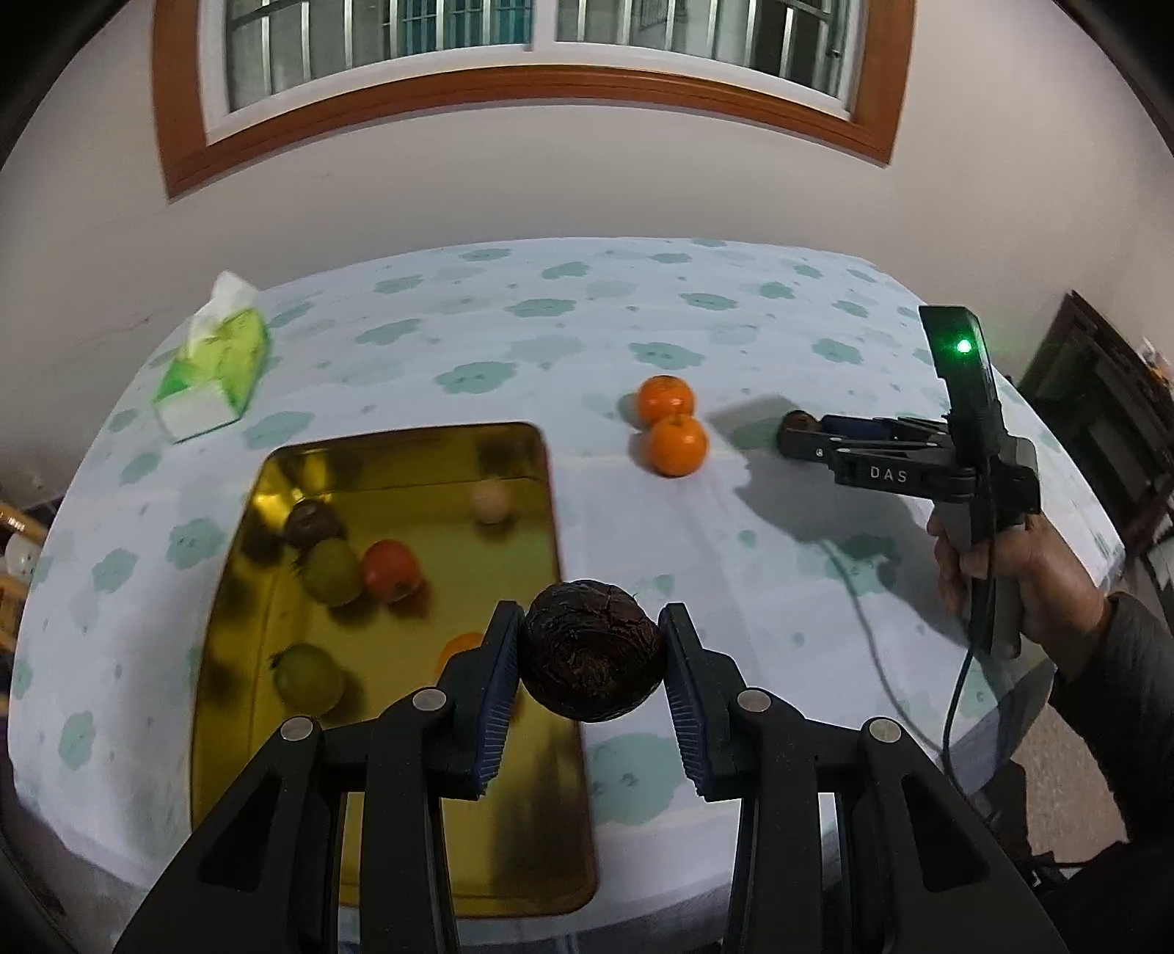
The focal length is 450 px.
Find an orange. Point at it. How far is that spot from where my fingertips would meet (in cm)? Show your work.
Where the fingertips would meet: pixel (588, 615), depth ≈ 13.1 cm
Orange: pixel (679, 442), depth ≈ 27.2 cm
Forward = object depth - fingertip depth = 27.2 - 13.1 = 14.1 cm
Right of the fingertips ≈ 5.5 cm
Down from the fingertips ≈ -6.8 cm
Distance = sqrt(forward^2 + right^2 + down^2) = sqrt(14.1^2 + 5.5^2 + (-6.8)^2) = 16.6 cm
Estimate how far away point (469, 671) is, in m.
0.085
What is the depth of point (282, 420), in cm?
31.4
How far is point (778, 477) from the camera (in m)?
0.297
